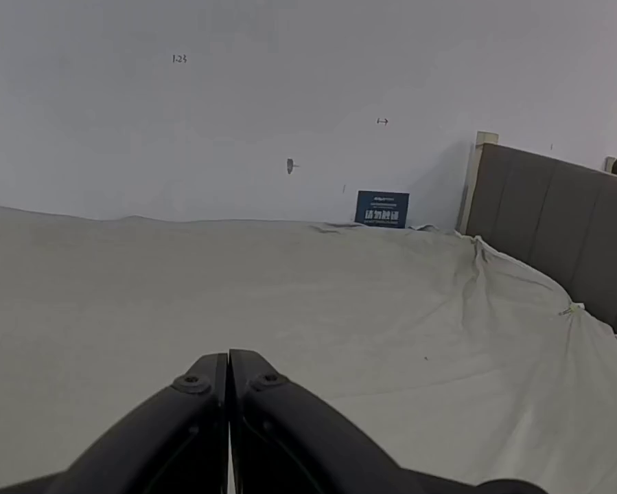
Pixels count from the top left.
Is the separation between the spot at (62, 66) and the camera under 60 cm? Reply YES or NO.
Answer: NO
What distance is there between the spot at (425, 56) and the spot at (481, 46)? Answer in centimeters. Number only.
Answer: 22.6
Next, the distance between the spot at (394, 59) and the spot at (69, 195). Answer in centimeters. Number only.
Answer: 106.5
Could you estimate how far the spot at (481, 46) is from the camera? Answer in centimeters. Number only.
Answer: 110.6
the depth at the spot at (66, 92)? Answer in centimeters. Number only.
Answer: 89.5
